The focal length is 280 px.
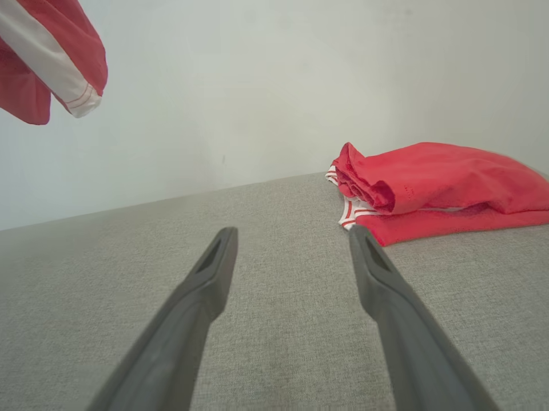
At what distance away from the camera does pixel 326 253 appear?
9.68 inches

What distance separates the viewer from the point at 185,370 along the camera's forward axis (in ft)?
0.204

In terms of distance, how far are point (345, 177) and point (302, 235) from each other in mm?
101

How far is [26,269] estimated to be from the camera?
32.9 cm

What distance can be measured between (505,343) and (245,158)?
52.1cm

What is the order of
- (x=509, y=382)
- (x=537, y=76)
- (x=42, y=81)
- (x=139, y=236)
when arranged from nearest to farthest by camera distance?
(x=509, y=382) → (x=42, y=81) → (x=139, y=236) → (x=537, y=76)

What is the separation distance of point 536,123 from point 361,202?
0.546 metres

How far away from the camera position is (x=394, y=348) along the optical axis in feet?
0.209

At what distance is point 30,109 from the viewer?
0.282 m

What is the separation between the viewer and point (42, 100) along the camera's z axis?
29.0 cm

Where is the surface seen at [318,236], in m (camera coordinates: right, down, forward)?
(0.044, 0.030, 0.271)

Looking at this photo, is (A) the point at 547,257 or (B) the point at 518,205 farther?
(B) the point at 518,205

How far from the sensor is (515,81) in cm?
50.0

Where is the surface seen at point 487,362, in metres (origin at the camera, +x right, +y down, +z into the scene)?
(0.125, 0.092, 0.141)

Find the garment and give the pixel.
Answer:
(23,52)

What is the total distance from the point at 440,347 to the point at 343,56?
1.792 ft

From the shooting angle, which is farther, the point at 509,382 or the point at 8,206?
the point at 8,206

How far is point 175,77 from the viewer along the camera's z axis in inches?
21.09
